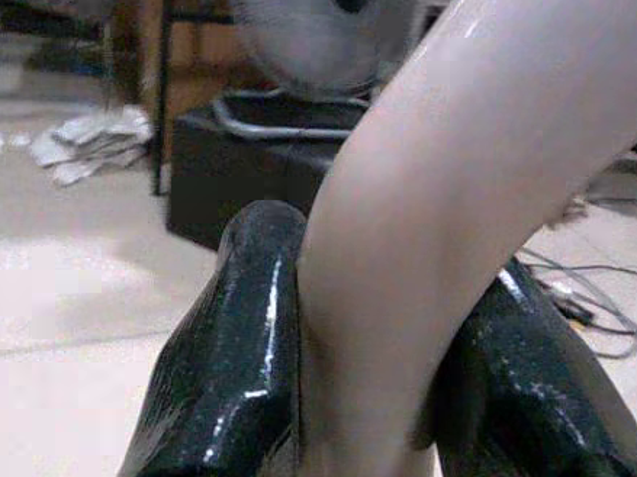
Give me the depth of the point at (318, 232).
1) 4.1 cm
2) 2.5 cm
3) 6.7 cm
3)
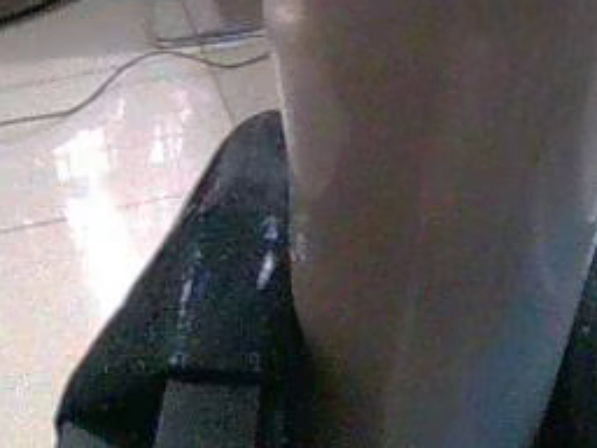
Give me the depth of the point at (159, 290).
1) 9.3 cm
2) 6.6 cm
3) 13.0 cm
2)
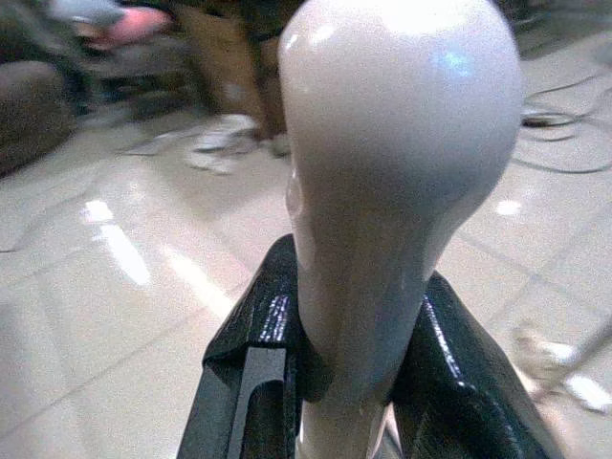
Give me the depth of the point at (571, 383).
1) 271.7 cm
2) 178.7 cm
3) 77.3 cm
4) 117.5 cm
3)
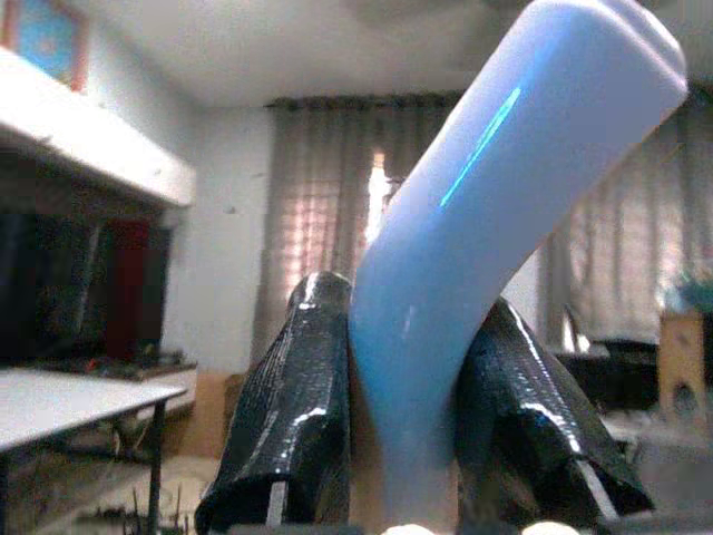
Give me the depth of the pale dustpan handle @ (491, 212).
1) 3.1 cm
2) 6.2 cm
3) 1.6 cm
2)
